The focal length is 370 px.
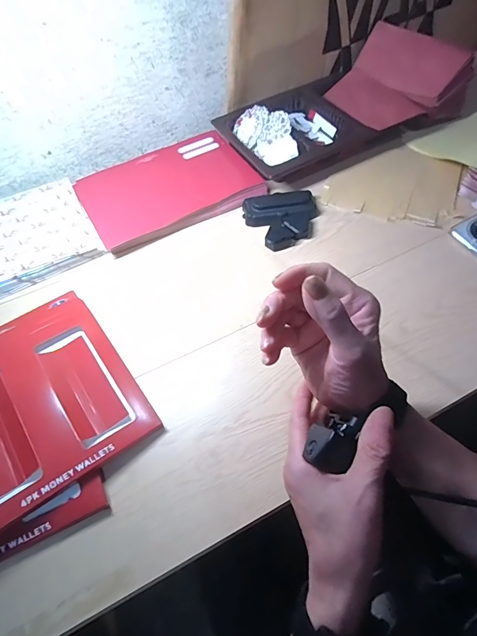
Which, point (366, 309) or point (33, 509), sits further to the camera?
point (33, 509)

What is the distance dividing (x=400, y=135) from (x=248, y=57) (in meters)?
0.291

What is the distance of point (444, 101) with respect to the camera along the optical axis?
1.966 feet

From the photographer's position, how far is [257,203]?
548 mm

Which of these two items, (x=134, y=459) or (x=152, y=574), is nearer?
(x=152, y=574)

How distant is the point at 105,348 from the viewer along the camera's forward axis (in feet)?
1.439

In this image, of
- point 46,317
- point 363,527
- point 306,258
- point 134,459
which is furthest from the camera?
point 306,258

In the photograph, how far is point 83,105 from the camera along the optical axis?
1.778 feet

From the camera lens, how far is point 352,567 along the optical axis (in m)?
0.246

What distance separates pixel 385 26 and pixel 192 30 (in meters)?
0.354

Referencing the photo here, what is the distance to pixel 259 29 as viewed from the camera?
550mm

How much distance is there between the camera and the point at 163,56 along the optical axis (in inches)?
21.24

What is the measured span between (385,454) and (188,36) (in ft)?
1.983

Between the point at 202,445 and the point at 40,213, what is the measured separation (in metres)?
0.426

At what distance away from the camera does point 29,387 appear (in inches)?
15.87

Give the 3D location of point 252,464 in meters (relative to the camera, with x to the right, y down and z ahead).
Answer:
(0.014, 0.151, 0.377)

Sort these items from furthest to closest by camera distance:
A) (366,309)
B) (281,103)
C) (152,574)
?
(281,103), (152,574), (366,309)

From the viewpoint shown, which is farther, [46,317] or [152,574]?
[46,317]

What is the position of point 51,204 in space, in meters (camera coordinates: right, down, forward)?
(-0.288, -0.176, 0.563)

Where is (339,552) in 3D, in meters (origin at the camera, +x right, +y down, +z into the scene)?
(0.069, 0.161, 0.251)

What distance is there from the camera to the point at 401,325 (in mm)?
462

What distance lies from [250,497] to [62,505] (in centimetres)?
18.3

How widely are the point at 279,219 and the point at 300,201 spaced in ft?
0.148
